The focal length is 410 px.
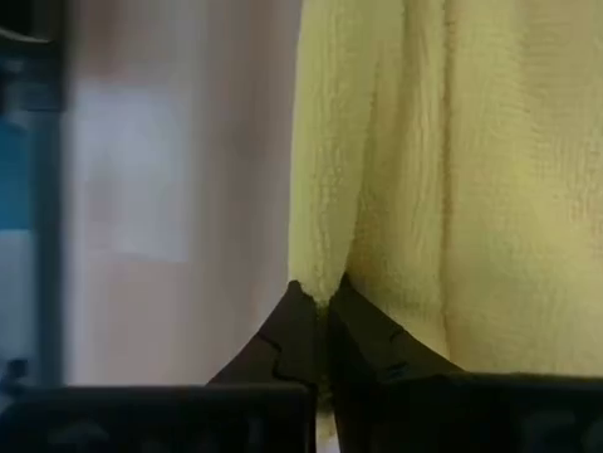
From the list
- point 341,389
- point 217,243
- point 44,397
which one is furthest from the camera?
point 217,243

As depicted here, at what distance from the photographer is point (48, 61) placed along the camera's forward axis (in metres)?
0.13

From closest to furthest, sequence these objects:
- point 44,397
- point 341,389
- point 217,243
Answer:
point 44,397, point 341,389, point 217,243

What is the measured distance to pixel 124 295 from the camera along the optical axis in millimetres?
132

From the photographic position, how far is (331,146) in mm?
100

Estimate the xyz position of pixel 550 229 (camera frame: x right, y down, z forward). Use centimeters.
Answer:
(5.4, 0.1, 9.2)

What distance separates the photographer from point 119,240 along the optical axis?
0.13 meters

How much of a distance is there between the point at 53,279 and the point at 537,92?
157 millimetres

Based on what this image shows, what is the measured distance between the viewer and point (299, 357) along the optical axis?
0.220 ft

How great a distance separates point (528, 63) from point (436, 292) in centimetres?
5.4

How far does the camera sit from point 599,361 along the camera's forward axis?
93 mm

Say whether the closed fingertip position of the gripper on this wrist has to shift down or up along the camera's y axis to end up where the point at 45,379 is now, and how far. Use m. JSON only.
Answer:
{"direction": "down", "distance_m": 0.039}

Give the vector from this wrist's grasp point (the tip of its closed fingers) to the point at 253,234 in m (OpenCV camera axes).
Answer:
(-0.015, -0.017, 0.005)

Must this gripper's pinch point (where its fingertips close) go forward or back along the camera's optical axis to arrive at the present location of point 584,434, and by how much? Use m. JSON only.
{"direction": "back", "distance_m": 0.072}

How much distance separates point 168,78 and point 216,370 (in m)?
0.09

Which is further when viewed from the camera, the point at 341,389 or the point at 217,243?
the point at 217,243

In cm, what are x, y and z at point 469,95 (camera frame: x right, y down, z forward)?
(3.8, -3.0, 9.5)

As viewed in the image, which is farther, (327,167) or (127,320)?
(127,320)

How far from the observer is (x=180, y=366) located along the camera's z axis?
12.7 cm

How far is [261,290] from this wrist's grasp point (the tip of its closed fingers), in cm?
1.4

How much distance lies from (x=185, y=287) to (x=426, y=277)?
0.07 m

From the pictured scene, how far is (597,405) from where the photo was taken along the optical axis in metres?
0.04

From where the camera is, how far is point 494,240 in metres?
0.10

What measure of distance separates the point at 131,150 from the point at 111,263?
0.04 metres

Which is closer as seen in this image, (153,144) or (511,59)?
(511,59)

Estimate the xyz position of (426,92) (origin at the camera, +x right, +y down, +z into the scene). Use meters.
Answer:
(0.029, -0.031, 0.097)

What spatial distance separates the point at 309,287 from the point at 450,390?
6.1cm
